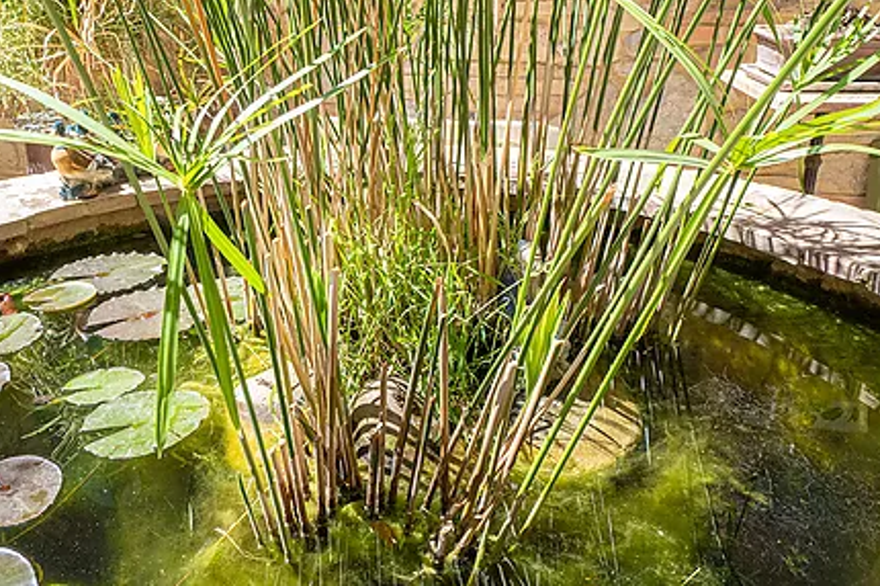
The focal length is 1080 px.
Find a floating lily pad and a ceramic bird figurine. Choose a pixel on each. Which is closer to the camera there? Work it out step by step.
Floating lily pad: at (142, 423), depth ≈ 152.8 cm
Ceramic bird figurine: at (82, 171), depth ≈ 209.0 cm
Compare the depths: 152.8 < 209.0
Closer: floating lily pad
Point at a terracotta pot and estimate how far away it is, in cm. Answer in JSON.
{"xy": [876, 72], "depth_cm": 225.0}
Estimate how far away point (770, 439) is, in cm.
148.2
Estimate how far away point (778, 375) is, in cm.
161.3
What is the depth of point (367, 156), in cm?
144.6
